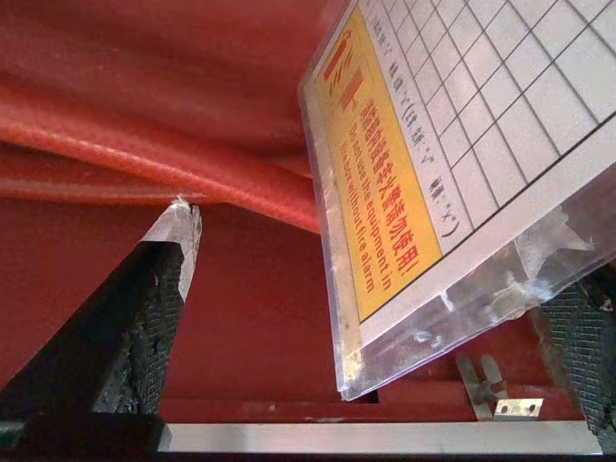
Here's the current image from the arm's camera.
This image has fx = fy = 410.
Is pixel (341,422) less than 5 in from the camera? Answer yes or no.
No

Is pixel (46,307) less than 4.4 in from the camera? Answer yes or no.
No

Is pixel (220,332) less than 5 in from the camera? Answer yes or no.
No

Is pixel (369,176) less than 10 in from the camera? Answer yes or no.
Yes

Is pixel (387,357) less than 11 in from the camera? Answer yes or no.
Yes

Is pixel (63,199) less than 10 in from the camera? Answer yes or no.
Yes

